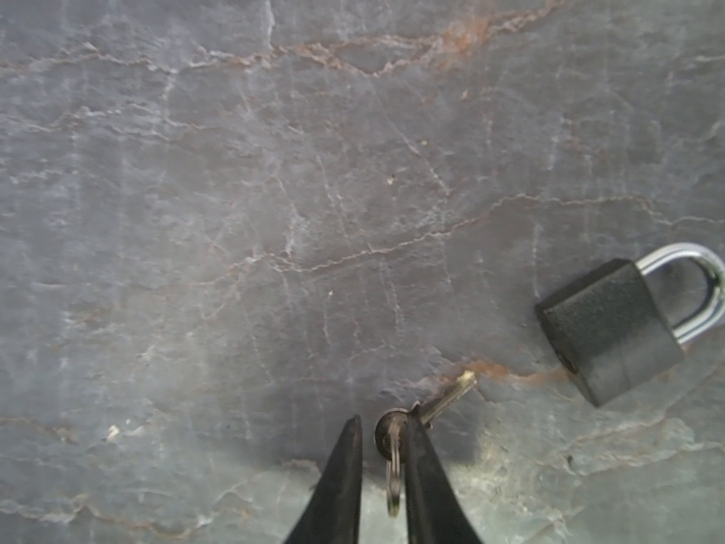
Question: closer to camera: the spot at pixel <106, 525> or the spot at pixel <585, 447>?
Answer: The spot at pixel <585, 447>

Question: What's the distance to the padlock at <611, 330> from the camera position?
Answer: ~8.2 cm

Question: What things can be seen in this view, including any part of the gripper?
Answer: A padlock, keys, gripper fingers and a stone-like surface.

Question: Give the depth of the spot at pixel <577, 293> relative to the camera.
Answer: ~8.6 cm

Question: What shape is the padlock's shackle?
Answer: The shackle is a curved U shape.

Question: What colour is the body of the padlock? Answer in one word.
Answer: Black

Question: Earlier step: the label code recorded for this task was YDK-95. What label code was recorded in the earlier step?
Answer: The recorded label code was YDK-95.

